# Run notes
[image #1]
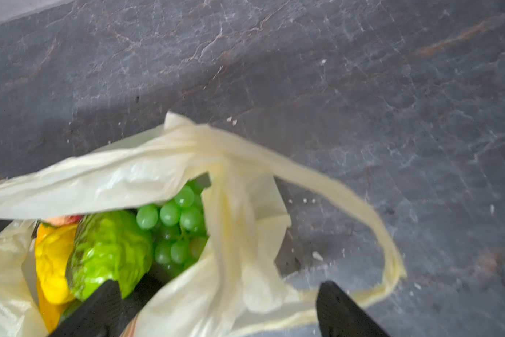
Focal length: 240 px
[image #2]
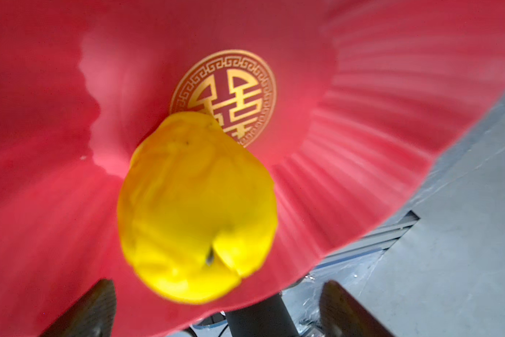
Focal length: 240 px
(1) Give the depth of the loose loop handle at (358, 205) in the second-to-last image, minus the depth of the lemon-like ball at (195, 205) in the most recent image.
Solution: 0.138 metres
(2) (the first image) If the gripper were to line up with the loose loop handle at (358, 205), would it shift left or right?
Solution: right
